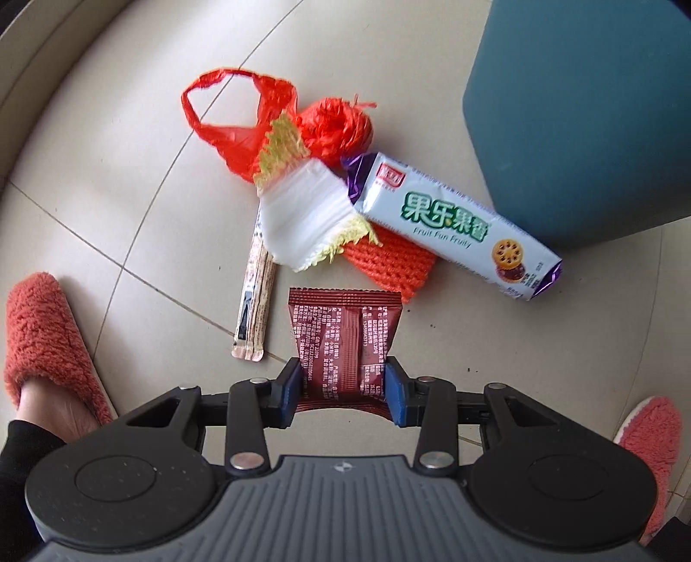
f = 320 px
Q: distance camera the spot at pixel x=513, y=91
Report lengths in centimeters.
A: The estimated depth of the spot at pixel x=513, y=91 from the camera is 17.6 cm.
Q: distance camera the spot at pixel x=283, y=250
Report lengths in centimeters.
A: The estimated depth of the spot at pixel x=283, y=250 from the camera is 27.4 cm.
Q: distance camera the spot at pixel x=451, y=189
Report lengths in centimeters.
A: The estimated depth of the spot at pixel x=451, y=189 from the camera is 21.6 cm.
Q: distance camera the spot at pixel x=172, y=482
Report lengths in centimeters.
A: The estimated depth of the spot at pixel x=172, y=482 from the camera is 4.8 cm.
